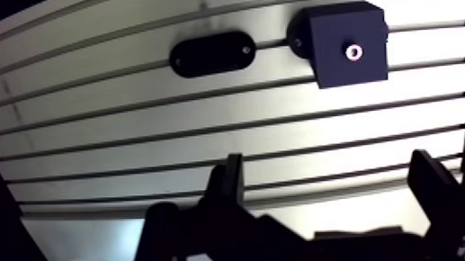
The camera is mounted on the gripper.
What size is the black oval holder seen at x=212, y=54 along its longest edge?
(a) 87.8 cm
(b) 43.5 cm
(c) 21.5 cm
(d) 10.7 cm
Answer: d
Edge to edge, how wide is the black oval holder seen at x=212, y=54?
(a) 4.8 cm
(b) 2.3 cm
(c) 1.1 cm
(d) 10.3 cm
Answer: a
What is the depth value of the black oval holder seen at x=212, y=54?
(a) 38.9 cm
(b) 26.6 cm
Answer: a
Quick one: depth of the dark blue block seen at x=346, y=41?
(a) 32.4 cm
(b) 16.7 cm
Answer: a
